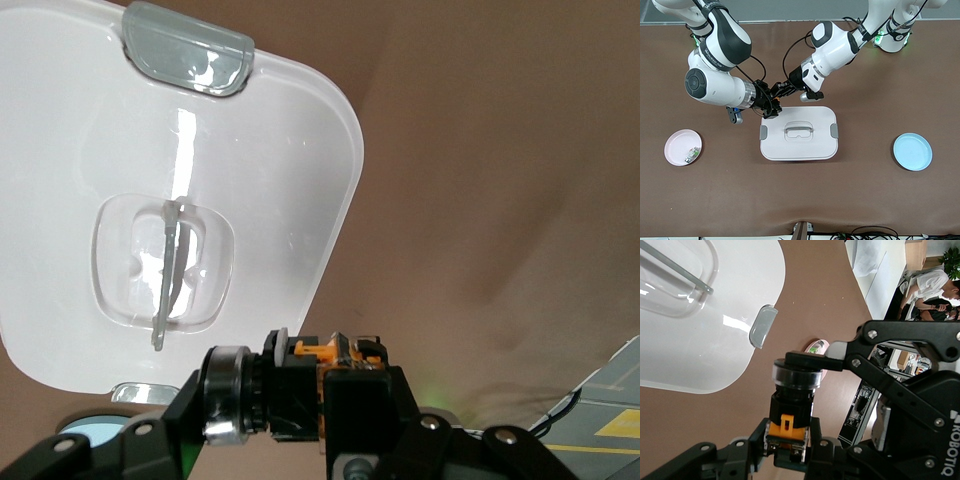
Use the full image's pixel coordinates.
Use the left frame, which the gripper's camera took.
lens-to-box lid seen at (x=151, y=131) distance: 0.23 metres
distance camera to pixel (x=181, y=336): 0.33 metres
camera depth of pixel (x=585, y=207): 0.49 metres
